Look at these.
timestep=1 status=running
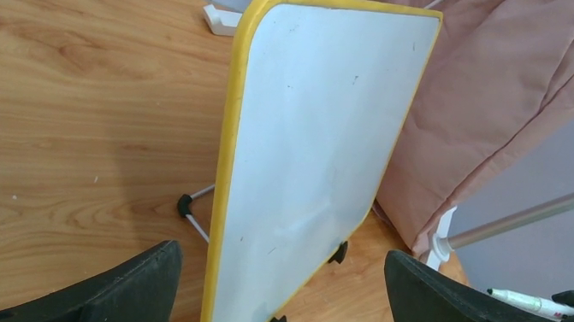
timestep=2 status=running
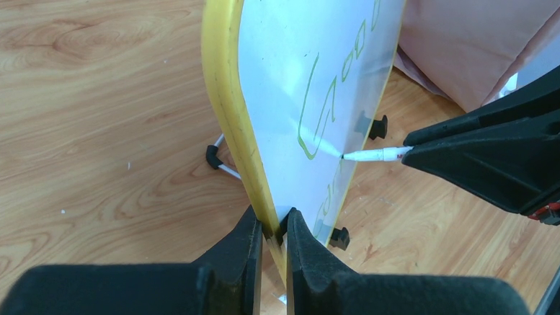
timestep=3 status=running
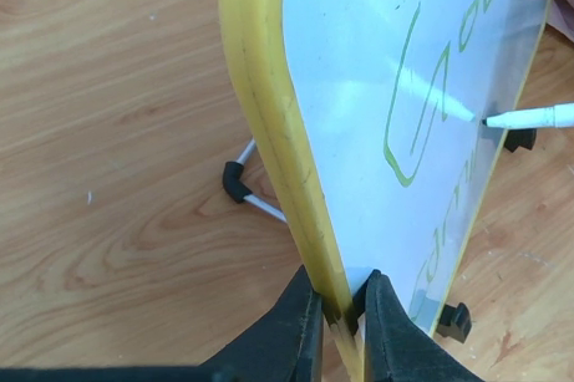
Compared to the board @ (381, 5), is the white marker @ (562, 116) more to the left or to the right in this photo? right
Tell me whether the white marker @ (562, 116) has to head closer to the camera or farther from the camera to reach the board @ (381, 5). closer
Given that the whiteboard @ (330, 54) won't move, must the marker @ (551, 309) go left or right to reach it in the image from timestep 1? left
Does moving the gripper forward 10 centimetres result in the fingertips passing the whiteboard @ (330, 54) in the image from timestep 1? no
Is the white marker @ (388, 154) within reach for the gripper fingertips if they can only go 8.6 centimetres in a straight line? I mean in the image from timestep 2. no
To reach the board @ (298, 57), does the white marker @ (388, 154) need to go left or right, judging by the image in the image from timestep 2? left
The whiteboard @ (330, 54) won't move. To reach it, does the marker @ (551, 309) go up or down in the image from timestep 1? up
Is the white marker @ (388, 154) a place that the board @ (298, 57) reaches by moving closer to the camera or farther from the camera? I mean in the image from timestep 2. farther
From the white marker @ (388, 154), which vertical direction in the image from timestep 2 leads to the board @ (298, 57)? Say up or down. up
